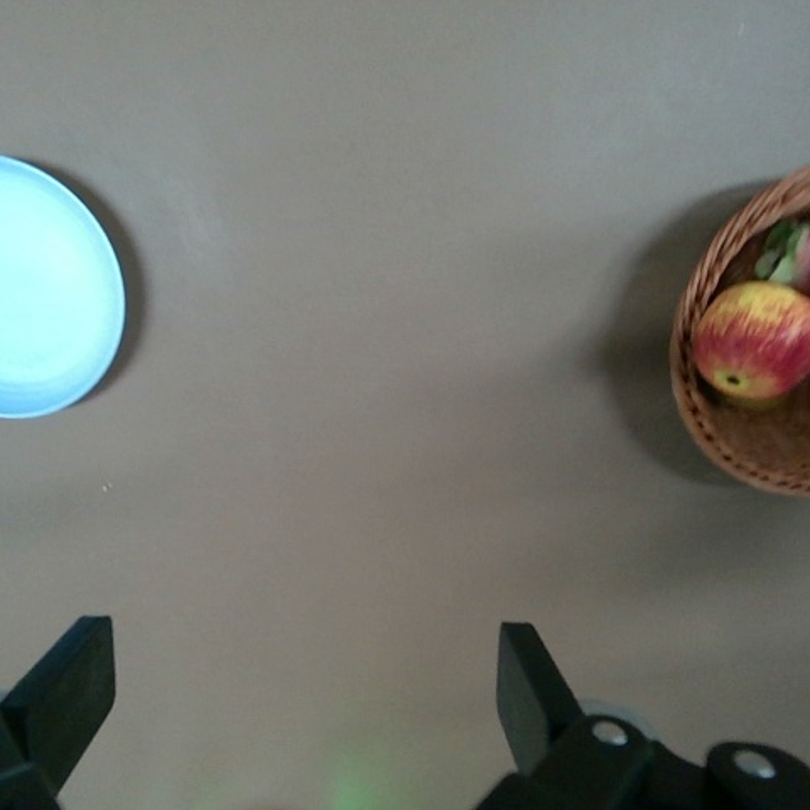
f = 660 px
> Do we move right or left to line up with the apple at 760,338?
right
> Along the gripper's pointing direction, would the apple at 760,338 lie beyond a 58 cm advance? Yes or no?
no
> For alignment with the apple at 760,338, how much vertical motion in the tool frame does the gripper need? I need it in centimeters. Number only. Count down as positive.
-8.7
